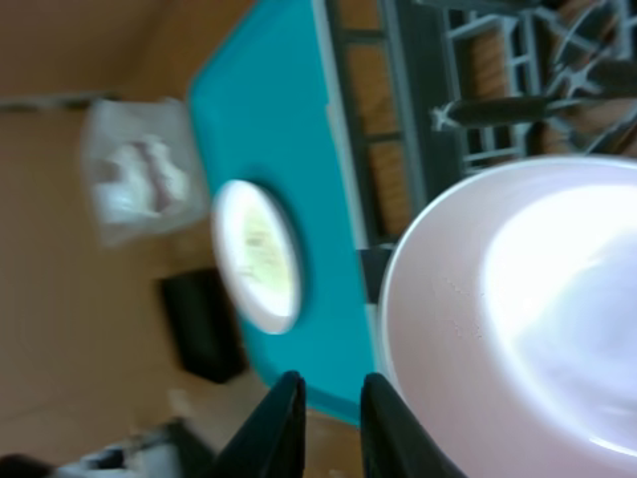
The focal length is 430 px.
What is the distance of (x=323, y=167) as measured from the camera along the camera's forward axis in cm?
39.6

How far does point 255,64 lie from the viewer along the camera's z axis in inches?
17.72

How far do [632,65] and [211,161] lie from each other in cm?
52.1

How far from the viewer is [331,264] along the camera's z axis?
0.42m

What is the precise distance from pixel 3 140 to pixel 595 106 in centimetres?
122.4

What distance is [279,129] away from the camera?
0.44 meters

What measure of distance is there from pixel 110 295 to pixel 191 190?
0.60 m

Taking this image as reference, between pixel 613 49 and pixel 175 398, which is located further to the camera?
pixel 175 398

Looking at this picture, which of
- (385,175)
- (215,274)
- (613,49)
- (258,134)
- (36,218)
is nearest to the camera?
(613,49)

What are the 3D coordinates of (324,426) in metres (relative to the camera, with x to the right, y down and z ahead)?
(0.007, 0.222, 0.509)

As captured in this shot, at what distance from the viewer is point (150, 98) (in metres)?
0.77

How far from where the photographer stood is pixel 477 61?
24.6 cm

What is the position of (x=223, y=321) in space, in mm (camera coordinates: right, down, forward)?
(-145, 127, 666)

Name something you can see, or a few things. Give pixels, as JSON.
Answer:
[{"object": "plate", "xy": [573, 306]}]

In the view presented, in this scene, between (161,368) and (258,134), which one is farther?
(161,368)

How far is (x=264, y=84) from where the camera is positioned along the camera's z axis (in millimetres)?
445

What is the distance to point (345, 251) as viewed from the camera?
39.8cm

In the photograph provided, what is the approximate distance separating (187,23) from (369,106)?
0.37 meters
